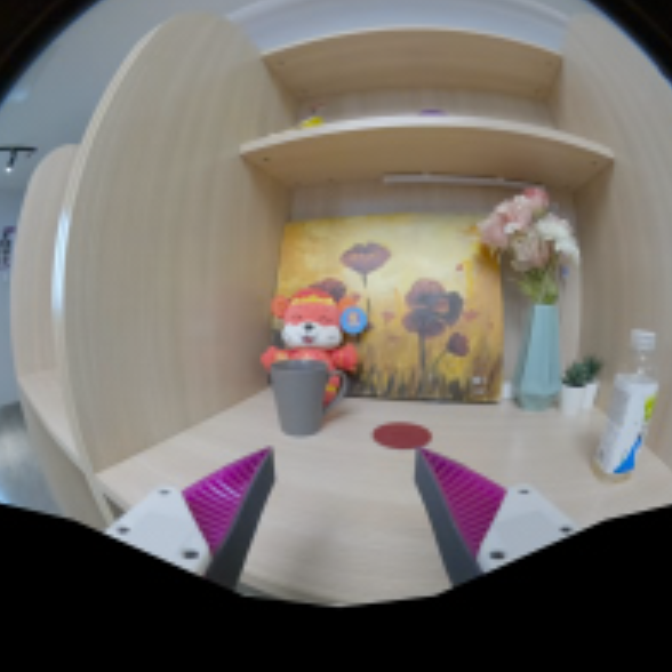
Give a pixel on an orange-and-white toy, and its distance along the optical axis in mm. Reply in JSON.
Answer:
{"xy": [310, 324], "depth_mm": 537}

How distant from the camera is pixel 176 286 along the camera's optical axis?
40.0 centimetres

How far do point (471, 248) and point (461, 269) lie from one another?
0.054m

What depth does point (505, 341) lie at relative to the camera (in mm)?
606

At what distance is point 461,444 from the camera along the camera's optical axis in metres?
0.384

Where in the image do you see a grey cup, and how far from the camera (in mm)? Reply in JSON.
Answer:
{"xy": [300, 396], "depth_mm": 409}

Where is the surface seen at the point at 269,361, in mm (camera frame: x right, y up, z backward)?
(-127, -49, -561)

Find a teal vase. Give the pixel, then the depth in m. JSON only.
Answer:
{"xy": [540, 358], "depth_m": 0.453}

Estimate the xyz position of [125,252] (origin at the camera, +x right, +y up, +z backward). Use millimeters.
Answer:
(-269, 106, -300)

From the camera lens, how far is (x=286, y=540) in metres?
0.211

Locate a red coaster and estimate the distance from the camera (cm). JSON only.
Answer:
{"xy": [402, 437], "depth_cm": 41.9}

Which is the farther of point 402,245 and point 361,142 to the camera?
point 402,245

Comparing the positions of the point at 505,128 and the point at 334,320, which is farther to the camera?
the point at 334,320

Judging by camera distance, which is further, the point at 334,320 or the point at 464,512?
the point at 334,320

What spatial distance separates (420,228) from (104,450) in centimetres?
69.4

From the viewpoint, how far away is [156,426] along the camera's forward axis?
36.1 centimetres

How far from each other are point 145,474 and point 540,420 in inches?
24.17

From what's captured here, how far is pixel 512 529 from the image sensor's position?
0.068 meters

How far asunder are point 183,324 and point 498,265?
1.967 ft

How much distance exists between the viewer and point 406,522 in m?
0.232

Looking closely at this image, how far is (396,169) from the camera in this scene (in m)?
0.594
